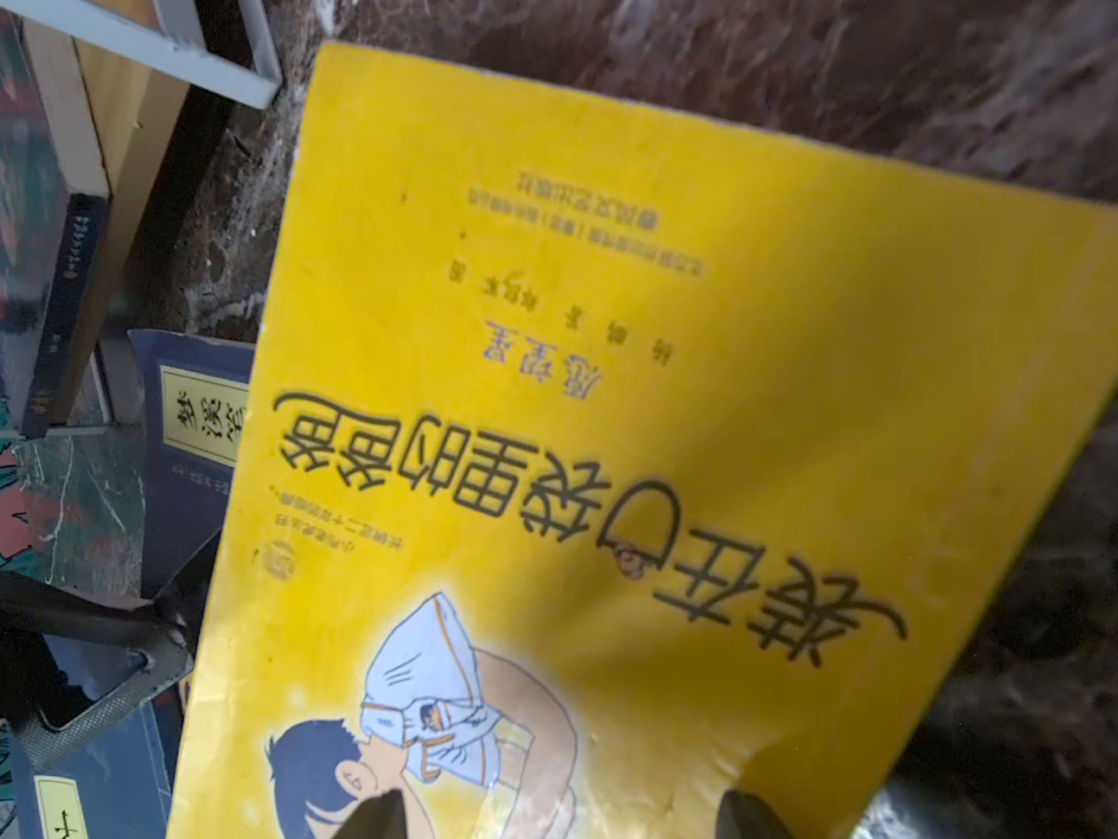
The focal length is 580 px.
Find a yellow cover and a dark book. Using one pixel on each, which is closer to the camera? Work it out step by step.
Yellow cover: pixel (681, 384), depth ≈ 9.2 cm
Dark book: pixel (24, 186), depth ≈ 24.2 cm
Depths: 9.2 < 24.2
Closer: yellow cover
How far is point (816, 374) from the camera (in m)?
0.083
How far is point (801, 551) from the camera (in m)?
0.087
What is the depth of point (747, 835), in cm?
7.6
